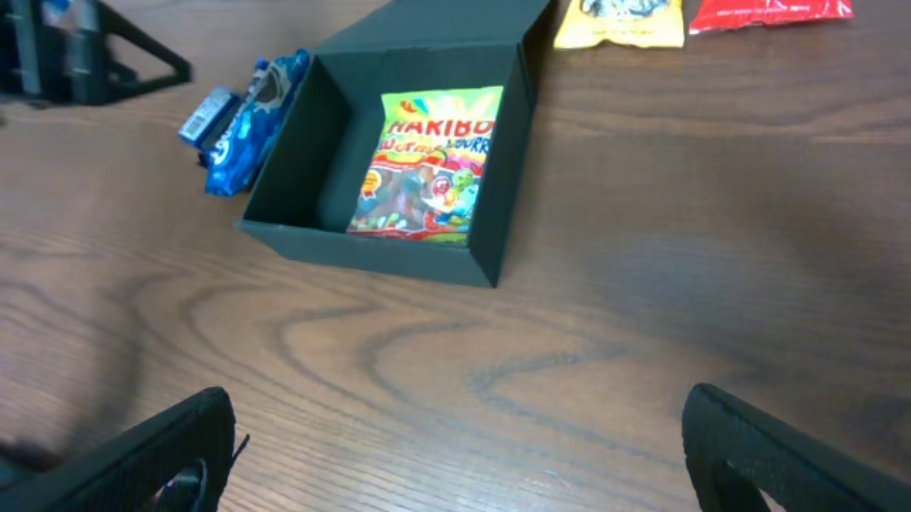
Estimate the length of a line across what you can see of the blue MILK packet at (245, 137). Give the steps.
True size ~ 17.3 cm
Endpoints: (215, 193), (291, 55)
Apparent size = sqrt((291 - 215)**2 + (193 - 55)**2) = 158 px
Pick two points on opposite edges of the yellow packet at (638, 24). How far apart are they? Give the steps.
True size ~ 10.3 cm
Endpoints: (562, 24), (682, 24)
Apparent size = 682 - 562 = 120 px
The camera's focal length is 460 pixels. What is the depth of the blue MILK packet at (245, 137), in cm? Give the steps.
Distance from the camera = focal length * true size / apparent size = 460 * 17.3 / 158 = 50.4 cm
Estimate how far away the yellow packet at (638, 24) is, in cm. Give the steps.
Distance from the camera = focal length * true size / apparent size = 460 * 10.3 / 120 = 39.5 cm
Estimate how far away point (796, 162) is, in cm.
33.9
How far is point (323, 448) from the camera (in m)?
0.356
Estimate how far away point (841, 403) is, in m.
0.274
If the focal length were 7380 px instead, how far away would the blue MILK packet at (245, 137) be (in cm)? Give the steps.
Distance from the camera = focal length * true size / apparent size = 7380 * 17.3 / 158 = 808.1 cm
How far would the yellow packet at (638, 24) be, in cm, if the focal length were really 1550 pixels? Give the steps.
Distance from the camera = focal length * true size / apparent size = 1550 * 10.3 / 120 = 133.0 cm
